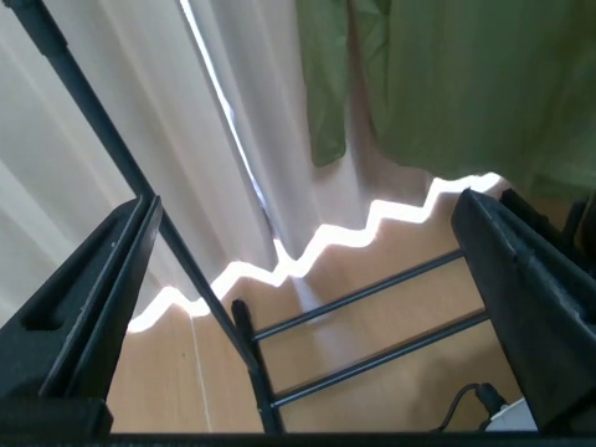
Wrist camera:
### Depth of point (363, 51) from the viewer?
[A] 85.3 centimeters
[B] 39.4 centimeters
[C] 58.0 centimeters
C

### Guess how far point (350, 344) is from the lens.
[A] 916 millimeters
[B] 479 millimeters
A

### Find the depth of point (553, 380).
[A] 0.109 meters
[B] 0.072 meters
A

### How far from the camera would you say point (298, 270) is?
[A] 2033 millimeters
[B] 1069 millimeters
B

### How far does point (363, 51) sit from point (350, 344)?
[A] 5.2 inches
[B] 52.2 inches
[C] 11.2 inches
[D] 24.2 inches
D

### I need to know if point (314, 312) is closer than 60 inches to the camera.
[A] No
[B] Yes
B

